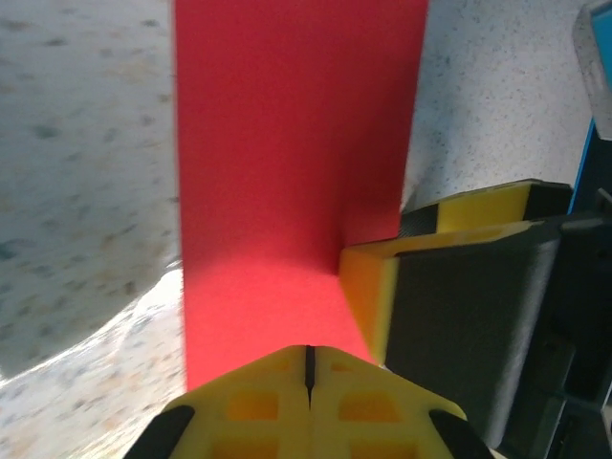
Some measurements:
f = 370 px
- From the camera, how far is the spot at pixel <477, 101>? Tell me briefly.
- Measured from the camera, the spot at pixel <477, 101> is 0.216 m away.
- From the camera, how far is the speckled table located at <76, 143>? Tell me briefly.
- Measured from the camera, the speckled table located at <76, 143> is 0.081 m away.
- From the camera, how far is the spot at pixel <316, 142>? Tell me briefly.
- Measured from the camera, the spot at pixel <316, 142> is 0.131 m away.
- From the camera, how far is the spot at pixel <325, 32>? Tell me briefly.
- Measured from the camera, the spot at pixel <325, 32> is 0.121 m away.
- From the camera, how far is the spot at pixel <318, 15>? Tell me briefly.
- Measured from the camera, the spot at pixel <318, 15> is 0.117 m away.
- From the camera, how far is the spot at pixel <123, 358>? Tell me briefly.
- Measured from the camera, the spot at pixel <123, 358> is 0.102 m away.
